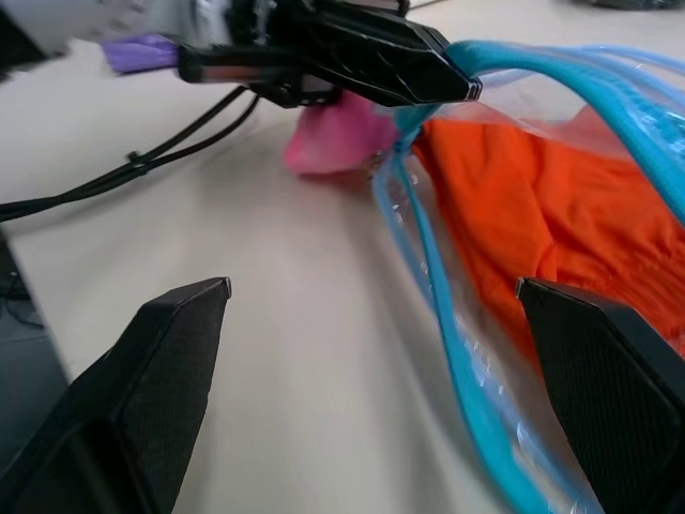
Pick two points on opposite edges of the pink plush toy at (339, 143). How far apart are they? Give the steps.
Actual size ≈ 3.7 cm
Edge pixels: (323, 106), (351, 170)
Apparent size = √((351 - 323)² + (170 - 106)²) = 70 px
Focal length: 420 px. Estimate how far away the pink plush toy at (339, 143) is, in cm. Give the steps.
Distance = focal length × actual size / apparent size = 420 × 3.7 / 70 = 22.2 cm
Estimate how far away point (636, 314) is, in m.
0.070
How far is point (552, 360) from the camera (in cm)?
8.6
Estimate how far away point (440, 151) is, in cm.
22.5
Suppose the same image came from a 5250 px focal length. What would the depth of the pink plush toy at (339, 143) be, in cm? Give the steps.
Distance = focal length × actual size / apparent size = 5250 × 3.7 / 70 = 277.5 cm
